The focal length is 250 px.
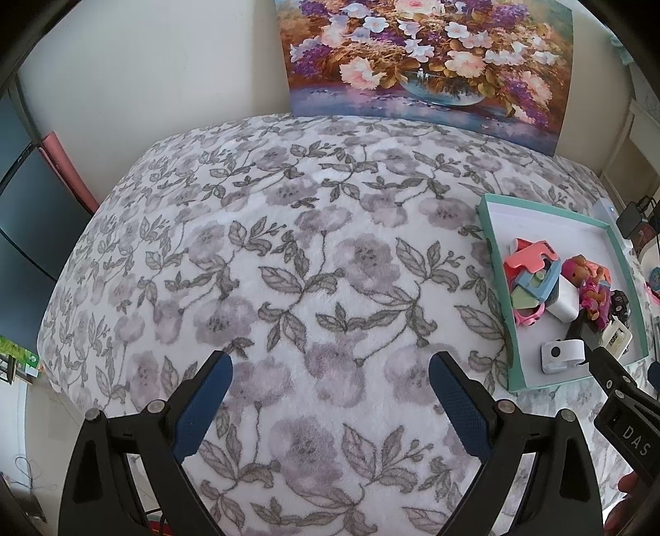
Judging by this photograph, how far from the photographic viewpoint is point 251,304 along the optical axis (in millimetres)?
257

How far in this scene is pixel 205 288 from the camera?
0.273 metres

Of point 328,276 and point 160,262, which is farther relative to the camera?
point 160,262

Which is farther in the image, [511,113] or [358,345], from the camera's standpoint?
[511,113]

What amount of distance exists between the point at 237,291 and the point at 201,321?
0.054 m

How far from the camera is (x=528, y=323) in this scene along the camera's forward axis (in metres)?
0.193

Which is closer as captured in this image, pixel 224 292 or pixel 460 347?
pixel 460 347

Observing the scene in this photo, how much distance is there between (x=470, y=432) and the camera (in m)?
0.067

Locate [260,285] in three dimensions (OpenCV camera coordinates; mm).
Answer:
(-74, 3, 267)

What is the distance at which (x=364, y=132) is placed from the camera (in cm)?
39.6

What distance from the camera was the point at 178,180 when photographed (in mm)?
407

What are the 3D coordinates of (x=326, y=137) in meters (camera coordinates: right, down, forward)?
(-0.005, -0.259, 0.399)

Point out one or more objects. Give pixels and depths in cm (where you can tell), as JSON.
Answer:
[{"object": "tray", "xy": [505, 298], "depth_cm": 20.4}, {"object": "dark panel", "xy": [25, 215]}]

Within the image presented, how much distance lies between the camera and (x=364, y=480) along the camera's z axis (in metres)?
0.163

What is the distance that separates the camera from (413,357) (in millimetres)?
212

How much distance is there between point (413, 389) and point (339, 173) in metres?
0.293

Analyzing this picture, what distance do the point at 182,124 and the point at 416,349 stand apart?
32.43 inches

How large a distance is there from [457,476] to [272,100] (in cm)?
74.9
